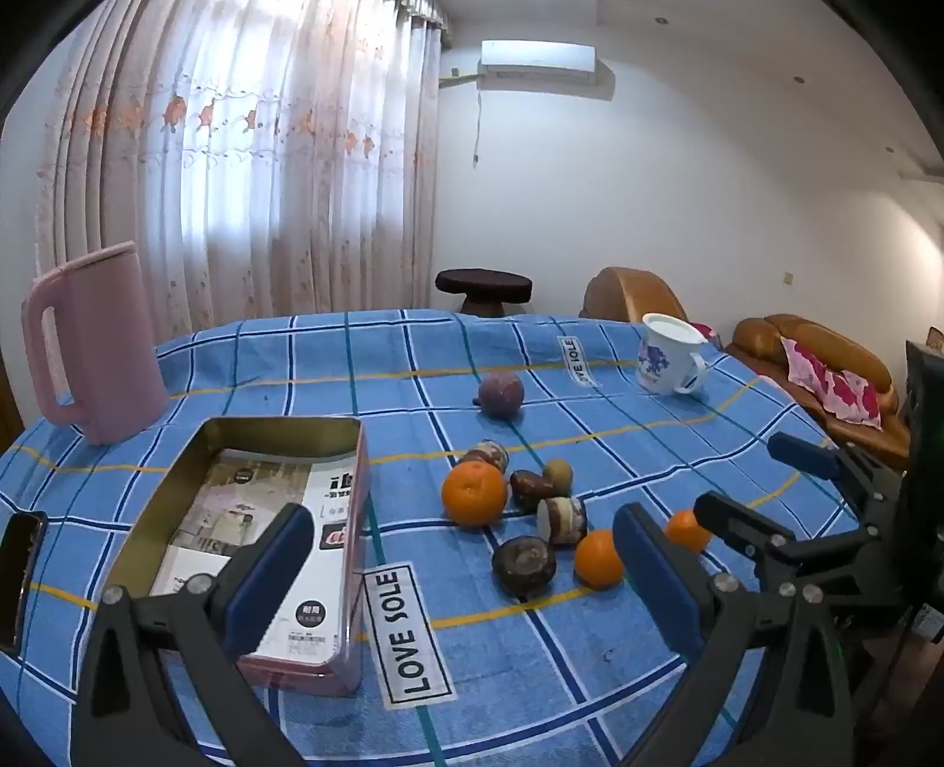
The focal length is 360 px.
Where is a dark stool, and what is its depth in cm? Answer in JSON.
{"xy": [487, 288], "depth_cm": 204.9}
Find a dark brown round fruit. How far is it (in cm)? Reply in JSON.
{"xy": [523, 563], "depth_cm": 19.7}
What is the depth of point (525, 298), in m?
2.133
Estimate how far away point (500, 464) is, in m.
0.278
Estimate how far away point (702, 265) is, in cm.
209.6
